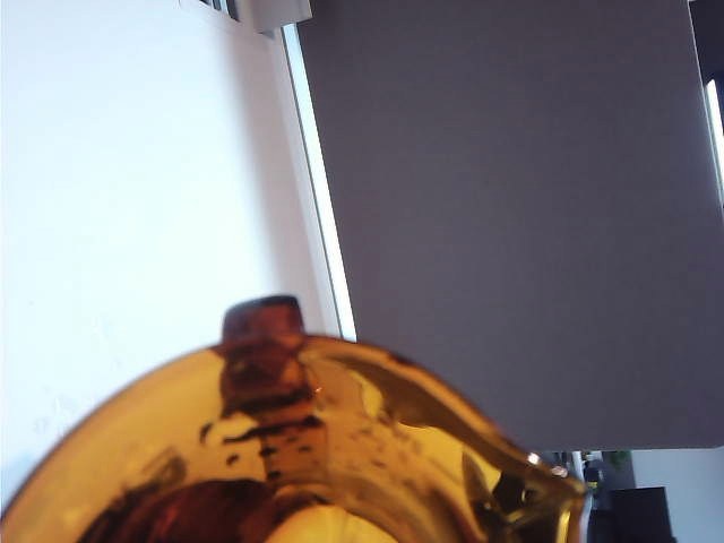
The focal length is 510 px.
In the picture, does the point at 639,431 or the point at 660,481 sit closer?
the point at 639,431

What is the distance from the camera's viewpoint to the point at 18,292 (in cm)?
23.7

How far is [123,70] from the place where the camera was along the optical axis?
1.048ft

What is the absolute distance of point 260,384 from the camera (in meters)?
0.069

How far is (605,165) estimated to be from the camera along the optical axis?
403 millimetres

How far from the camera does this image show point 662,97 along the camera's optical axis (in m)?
0.382

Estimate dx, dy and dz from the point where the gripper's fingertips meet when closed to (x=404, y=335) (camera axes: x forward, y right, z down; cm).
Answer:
(39.3, 4.3, 2.5)

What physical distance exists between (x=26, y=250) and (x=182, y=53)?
19.9cm

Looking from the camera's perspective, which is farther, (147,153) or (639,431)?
(639,431)

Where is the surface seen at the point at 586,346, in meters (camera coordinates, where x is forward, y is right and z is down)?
(0.425, 0.179, 0.063)

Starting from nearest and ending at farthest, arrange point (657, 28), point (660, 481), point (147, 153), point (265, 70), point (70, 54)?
point (70, 54) → point (147, 153) → point (657, 28) → point (265, 70) → point (660, 481)

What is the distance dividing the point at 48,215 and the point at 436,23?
1.115 ft

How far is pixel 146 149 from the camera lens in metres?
0.326

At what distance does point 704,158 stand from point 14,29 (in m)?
0.440

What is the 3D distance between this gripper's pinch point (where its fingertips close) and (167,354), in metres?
0.246

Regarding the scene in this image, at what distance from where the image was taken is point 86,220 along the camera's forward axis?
0.909 feet

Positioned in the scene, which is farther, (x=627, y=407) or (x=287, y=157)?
(x=287, y=157)

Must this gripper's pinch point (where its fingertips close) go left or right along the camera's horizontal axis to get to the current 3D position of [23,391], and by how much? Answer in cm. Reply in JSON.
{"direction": "left", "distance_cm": 14.6}

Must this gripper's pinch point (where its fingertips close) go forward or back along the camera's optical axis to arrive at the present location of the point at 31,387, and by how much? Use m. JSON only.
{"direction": "forward", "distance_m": 0.139}

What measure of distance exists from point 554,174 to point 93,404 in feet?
1.184

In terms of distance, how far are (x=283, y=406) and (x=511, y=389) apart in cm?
41.4

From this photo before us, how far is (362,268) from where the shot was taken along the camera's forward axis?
0.499m

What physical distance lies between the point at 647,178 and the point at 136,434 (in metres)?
0.418

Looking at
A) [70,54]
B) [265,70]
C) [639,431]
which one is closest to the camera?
[70,54]

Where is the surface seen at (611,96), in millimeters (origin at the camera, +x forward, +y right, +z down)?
(396, 186, -133)

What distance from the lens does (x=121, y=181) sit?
30.3cm

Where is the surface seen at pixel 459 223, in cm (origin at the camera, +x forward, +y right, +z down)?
(45.5, 8.1, -4.1)
